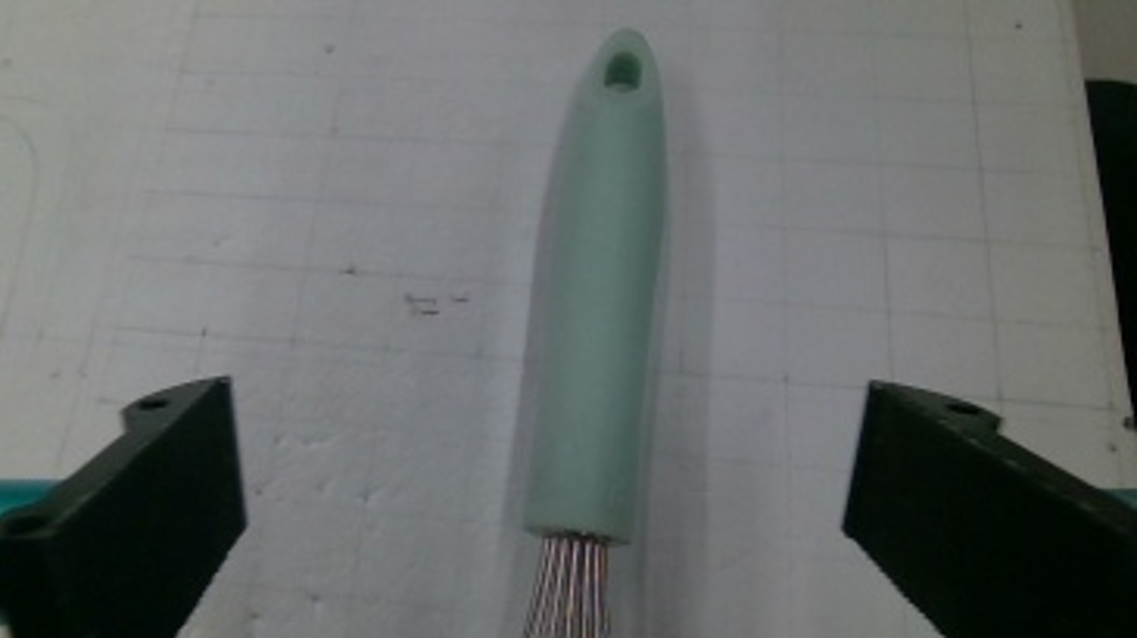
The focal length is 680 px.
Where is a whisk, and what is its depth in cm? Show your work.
Pixel: (605, 210)
Opposite edges: (537, 386), (643, 395)
Size in the image = sqrt((643 - 537)^2 + (395 - 386)^2) = 106 px
Real size: about 2.2 cm
Distance = focal length * real size / size in the image = 680 * 2.2 / 106 = 14.1 cm
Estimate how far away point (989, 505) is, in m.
0.072
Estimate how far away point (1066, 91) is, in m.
0.171
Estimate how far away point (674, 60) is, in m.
0.182
